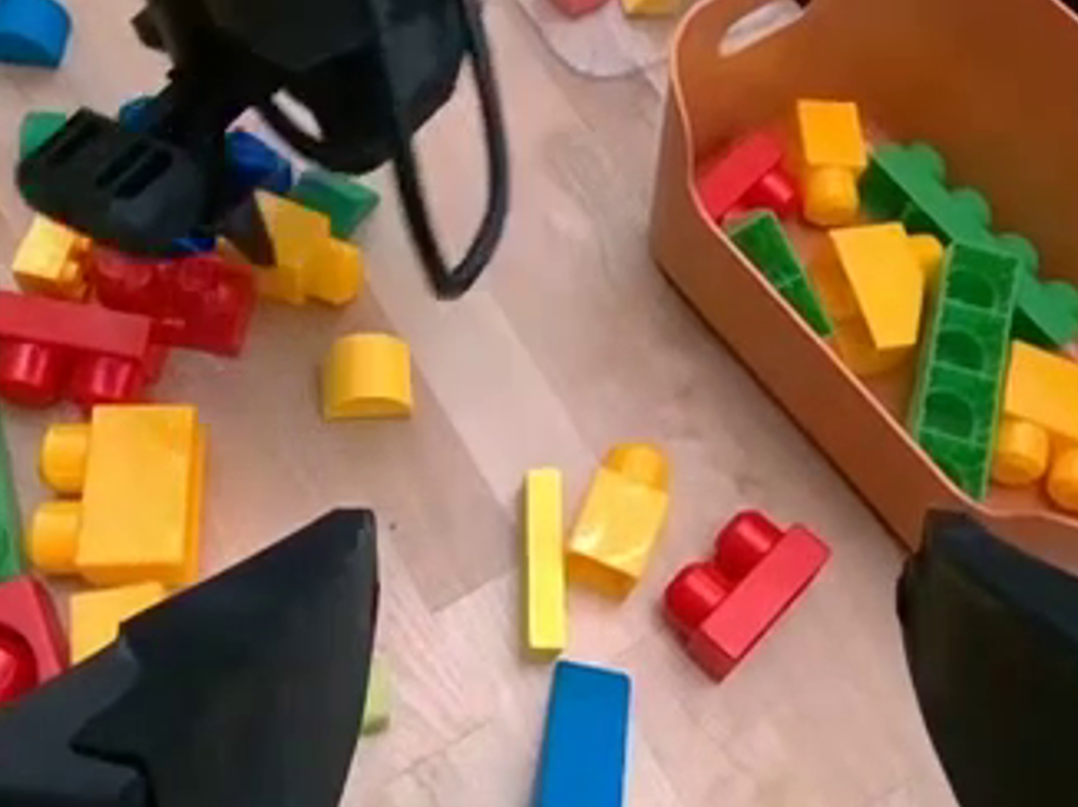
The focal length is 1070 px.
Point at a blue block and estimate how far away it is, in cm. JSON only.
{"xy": [590, 689], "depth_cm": 40.1}
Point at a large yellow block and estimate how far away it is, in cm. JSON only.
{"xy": [114, 537], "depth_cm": 38.3}
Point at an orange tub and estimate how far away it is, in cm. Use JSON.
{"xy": [934, 38], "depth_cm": 49.6}
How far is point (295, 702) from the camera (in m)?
0.079
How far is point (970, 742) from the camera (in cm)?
9.1
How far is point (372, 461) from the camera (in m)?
0.447
